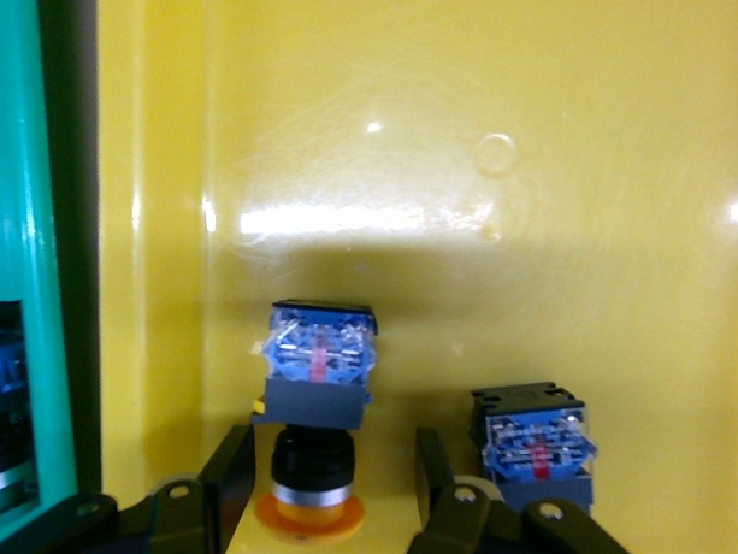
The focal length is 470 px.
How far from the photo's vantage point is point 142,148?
0.482 ft

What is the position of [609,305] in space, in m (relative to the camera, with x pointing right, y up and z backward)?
(0.092, -0.011, -0.177)

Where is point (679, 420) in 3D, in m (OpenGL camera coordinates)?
(0.121, -0.056, -0.180)

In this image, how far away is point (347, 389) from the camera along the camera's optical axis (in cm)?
15.1

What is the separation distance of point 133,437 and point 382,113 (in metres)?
0.14

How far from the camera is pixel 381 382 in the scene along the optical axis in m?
0.18

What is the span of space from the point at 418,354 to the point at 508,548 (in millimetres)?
84

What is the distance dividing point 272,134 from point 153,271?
2.58 inches

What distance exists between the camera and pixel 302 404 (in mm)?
152

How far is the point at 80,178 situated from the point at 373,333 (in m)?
0.13

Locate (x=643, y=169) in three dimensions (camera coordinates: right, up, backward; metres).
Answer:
(0.103, 0.040, -0.173)

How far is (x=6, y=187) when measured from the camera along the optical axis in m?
0.16

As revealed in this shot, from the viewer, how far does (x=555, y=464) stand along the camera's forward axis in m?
0.15

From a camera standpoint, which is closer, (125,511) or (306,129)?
(125,511)

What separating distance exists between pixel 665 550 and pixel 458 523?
0.14m

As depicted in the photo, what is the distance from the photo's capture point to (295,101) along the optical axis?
6.81 inches

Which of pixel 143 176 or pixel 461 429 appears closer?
pixel 143 176

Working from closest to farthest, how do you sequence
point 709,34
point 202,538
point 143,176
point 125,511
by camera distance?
point 202,538 → point 125,511 → point 143,176 → point 709,34

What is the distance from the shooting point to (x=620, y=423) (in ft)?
0.59

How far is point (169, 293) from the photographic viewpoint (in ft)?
0.53

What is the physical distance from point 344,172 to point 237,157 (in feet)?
0.13

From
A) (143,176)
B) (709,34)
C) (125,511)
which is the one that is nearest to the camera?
(125,511)

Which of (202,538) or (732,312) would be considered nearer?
(202,538)
